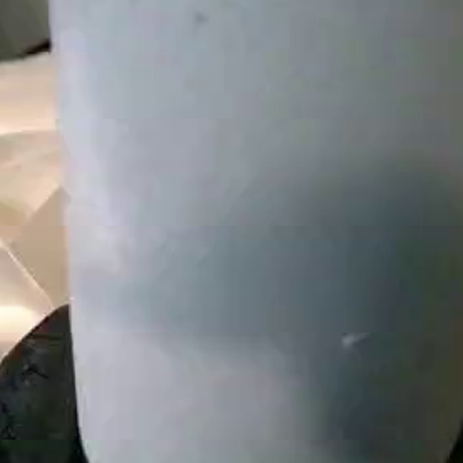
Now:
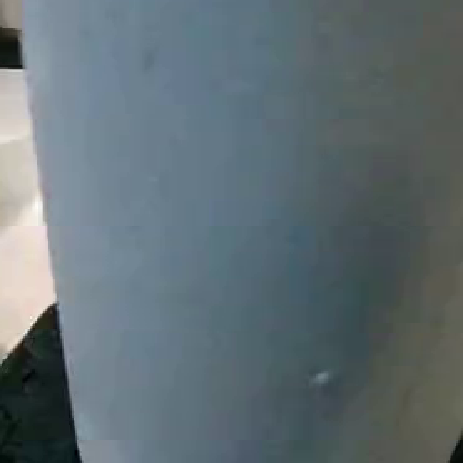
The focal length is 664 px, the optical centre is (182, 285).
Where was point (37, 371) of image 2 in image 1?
on the gripper
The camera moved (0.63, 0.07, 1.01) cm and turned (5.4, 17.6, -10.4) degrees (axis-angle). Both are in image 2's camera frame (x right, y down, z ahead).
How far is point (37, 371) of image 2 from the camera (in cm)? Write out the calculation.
Same point in image 1: it moves with the camera, so can't triangulate
Depth by eye ≈ 7.7 cm
